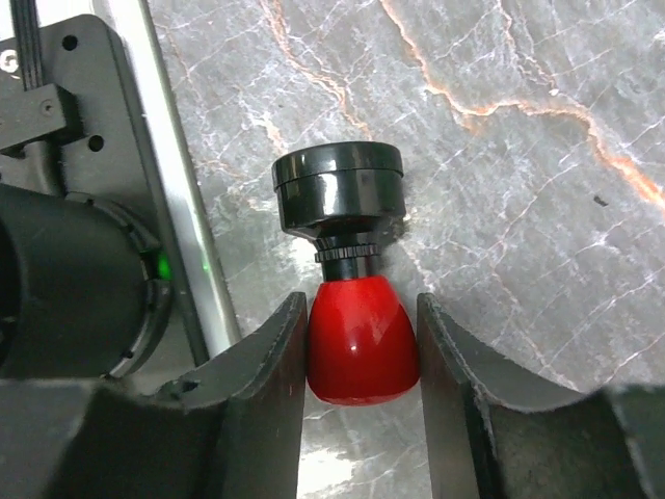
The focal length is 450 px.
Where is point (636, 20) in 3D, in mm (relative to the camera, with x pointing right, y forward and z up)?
(111, 154, 84)

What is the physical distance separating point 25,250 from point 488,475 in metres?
0.111

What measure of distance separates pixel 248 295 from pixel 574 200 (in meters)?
0.122

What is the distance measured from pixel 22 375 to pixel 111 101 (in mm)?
103

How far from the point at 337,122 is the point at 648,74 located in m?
0.115

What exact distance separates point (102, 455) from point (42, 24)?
0.677 ft

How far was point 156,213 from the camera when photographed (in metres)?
0.164

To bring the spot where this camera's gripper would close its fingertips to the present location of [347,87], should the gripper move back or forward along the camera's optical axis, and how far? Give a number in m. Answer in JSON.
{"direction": "forward", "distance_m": 0.019}

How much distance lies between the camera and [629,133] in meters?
0.152

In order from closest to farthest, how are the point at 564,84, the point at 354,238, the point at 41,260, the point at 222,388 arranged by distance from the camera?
the point at 222,388 < the point at 41,260 < the point at 354,238 < the point at 564,84

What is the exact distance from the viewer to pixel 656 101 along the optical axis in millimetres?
151

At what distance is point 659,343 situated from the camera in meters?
0.145

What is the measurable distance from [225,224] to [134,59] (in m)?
0.075

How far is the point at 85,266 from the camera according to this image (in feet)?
0.429

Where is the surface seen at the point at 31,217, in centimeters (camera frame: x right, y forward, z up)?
(-7.6, 11.9, 0.8)

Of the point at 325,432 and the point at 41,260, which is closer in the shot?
the point at 41,260

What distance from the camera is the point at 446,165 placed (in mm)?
161

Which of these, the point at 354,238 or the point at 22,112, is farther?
the point at 22,112

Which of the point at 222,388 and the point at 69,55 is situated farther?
the point at 69,55

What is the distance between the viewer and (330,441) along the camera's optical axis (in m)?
0.159

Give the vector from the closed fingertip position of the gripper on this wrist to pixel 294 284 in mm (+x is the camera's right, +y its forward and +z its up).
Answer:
(-24, 16, 5)

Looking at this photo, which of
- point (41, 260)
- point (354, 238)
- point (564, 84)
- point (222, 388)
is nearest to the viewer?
point (222, 388)

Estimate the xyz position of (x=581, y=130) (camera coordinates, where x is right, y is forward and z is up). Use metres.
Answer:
(0.090, 0.155, 0.043)

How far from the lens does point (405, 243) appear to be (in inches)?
6.32

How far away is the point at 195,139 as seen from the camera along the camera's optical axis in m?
0.175

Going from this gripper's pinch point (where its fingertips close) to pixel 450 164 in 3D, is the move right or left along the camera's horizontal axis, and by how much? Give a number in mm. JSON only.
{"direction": "right", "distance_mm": 32}

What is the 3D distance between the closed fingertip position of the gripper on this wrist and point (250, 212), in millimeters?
55
